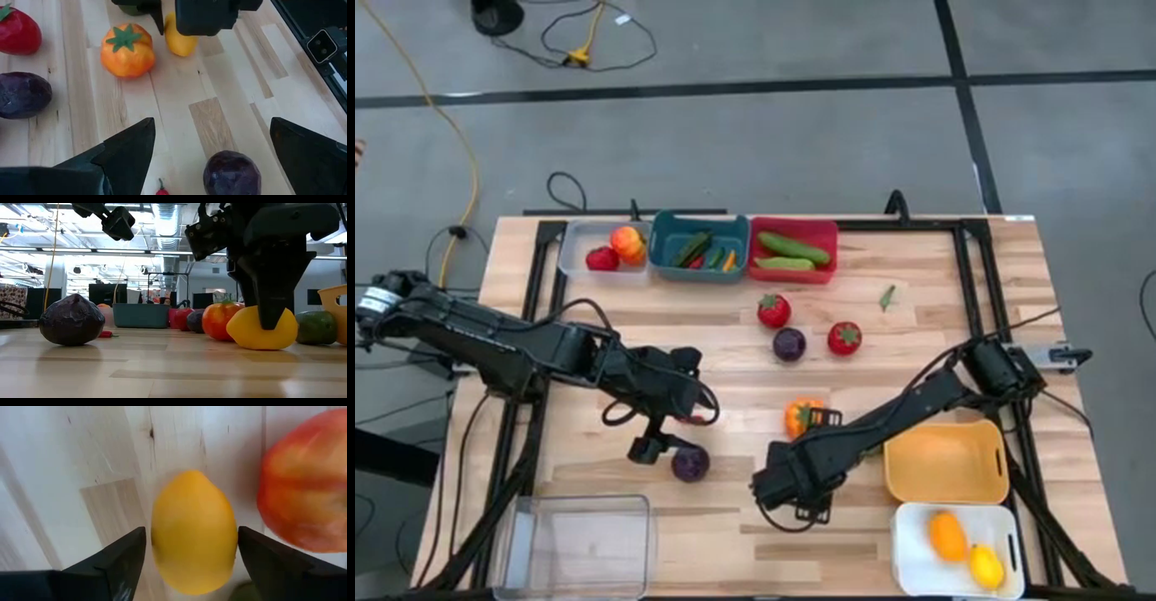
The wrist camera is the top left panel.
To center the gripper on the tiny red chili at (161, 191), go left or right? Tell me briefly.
Looks like left.

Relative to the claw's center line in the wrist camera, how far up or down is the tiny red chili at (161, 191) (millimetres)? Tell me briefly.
Roughly 136 millimeters down.

